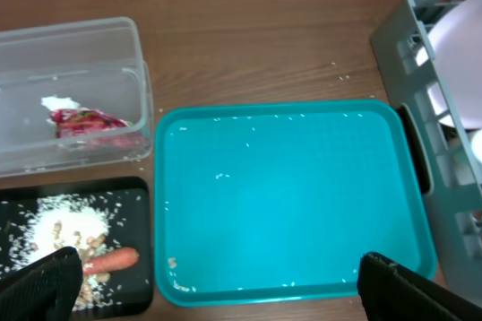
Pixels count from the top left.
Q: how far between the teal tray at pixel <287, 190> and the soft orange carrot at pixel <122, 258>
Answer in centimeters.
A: 26.6 cm
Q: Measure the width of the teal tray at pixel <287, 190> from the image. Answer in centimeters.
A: 41.1 cm
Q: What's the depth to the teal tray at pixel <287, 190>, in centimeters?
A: 46.2 cm
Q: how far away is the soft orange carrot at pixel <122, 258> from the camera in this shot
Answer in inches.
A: 16.1 in
